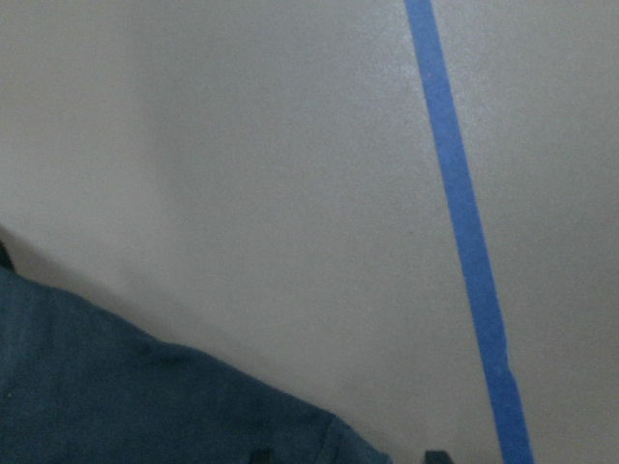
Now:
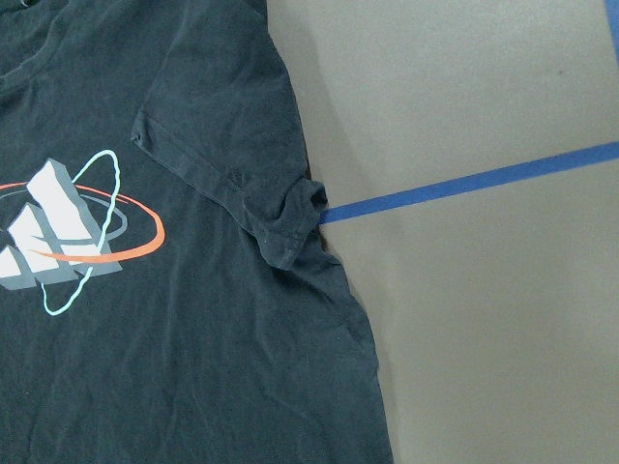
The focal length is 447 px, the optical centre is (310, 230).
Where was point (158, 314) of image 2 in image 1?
out of view
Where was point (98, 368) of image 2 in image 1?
out of view
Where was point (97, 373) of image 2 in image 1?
out of view
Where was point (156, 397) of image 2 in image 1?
out of view
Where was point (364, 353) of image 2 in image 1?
out of view
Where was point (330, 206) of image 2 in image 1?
out of view
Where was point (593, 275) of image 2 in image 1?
out of view
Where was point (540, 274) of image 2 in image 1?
out of view
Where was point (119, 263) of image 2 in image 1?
out of view
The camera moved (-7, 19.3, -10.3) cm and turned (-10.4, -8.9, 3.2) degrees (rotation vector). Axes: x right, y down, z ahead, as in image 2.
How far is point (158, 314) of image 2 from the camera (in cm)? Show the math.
Match in image 1: out of view, so can't triangulate
Depth by eye ≈ 37.2 cm
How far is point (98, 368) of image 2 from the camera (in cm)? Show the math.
Match in image 1: out of view, so can't triangulate
Depth by eye ≈ 39.7 cm
